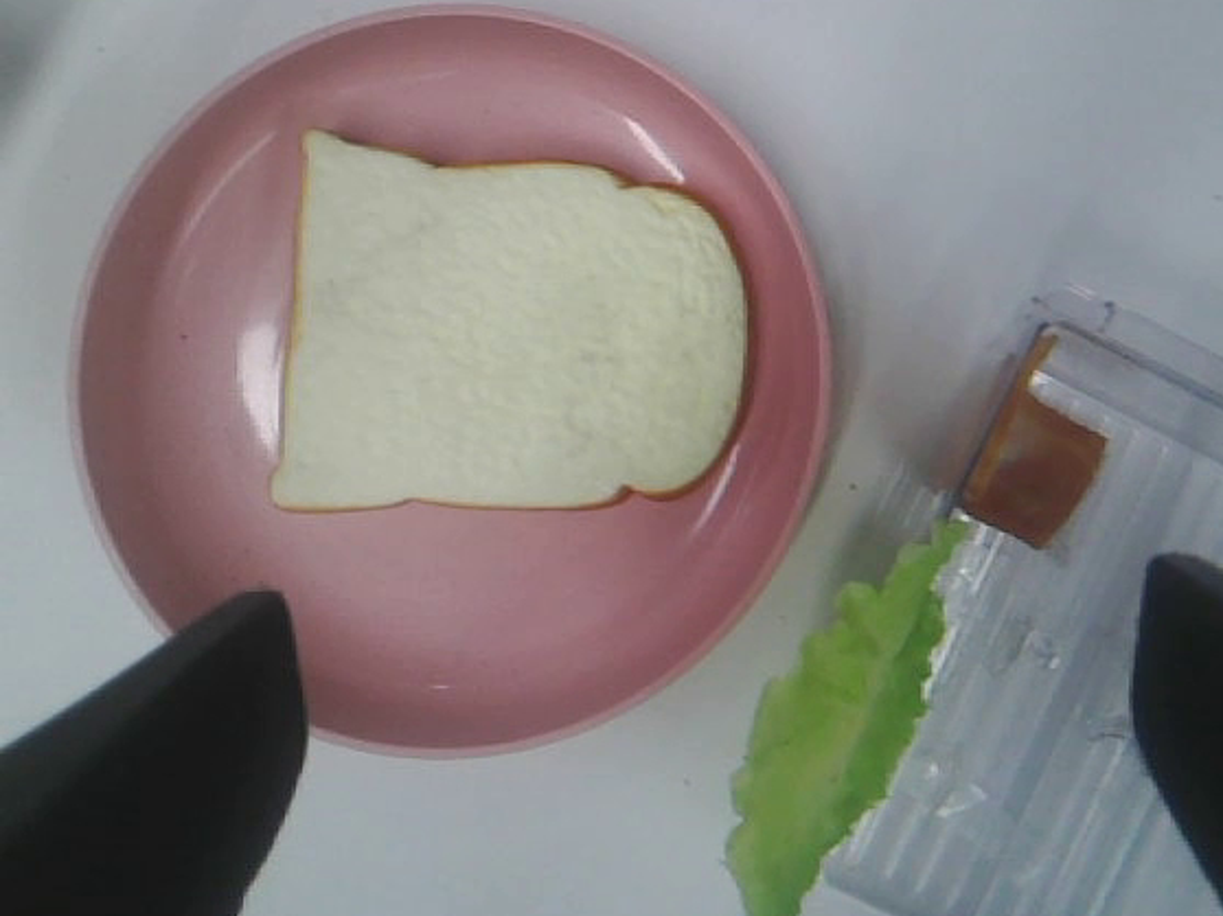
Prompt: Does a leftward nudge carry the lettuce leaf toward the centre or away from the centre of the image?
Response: Toward the centre

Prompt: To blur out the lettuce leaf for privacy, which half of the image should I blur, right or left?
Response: Right

